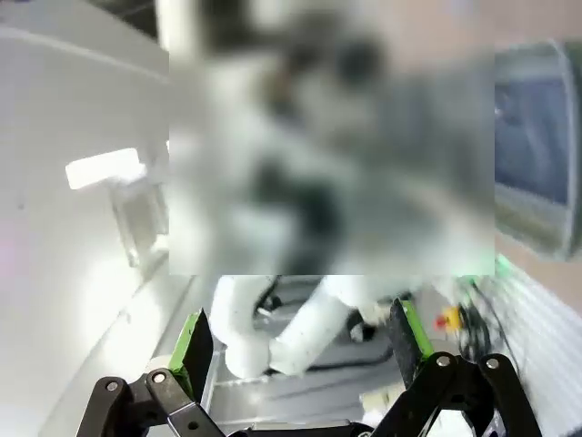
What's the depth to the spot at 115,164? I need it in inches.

105.6 in

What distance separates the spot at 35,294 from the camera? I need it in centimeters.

149.0 cm

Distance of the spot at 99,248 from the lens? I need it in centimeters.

225.6 cm

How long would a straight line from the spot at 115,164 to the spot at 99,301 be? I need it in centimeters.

125.6 cm

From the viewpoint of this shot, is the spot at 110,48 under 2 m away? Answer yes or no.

no

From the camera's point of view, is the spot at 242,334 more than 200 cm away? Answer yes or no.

no

